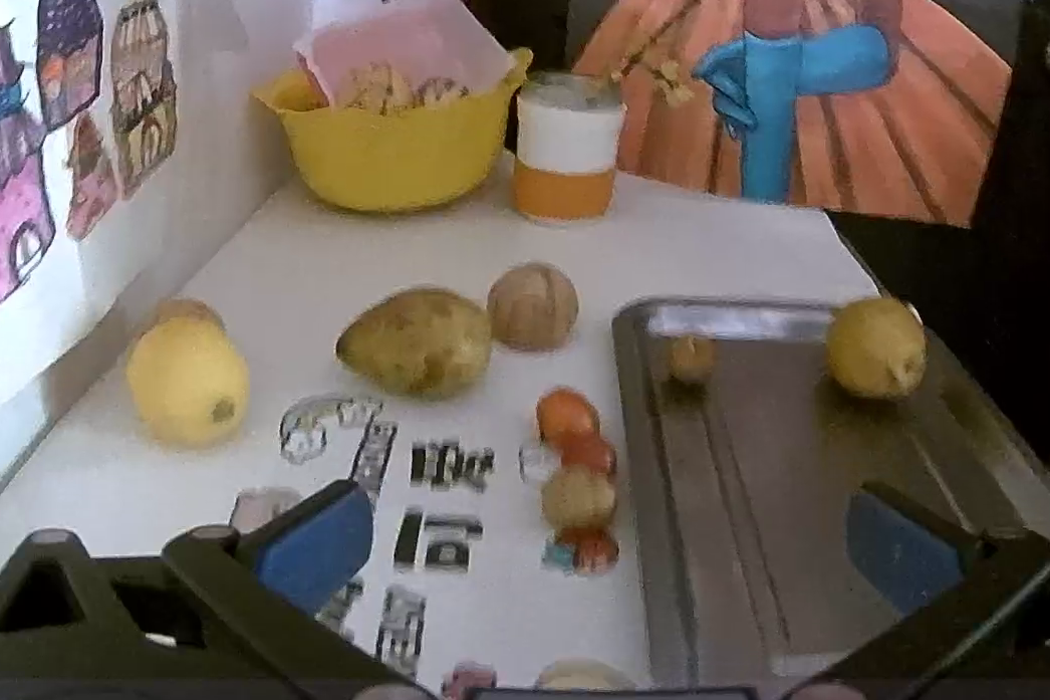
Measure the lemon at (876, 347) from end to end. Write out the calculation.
Physical size ~ 5.5 cm
Edges: (876, 297), (876, 400)
Apparent size = 400 - 297 = 103 px
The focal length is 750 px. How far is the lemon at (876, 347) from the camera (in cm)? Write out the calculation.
Depth = focal length * physical size / apparent size = 750 * 5.5 / 103 = 40.0 cm
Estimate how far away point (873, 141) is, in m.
0.925
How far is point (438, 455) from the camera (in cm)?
32.2
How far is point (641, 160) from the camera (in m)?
0.934
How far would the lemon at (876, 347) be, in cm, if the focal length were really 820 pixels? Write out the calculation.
Depth = focal length * physical size / apparent size = 820 * 5.5 / 103 = 43.8 cm
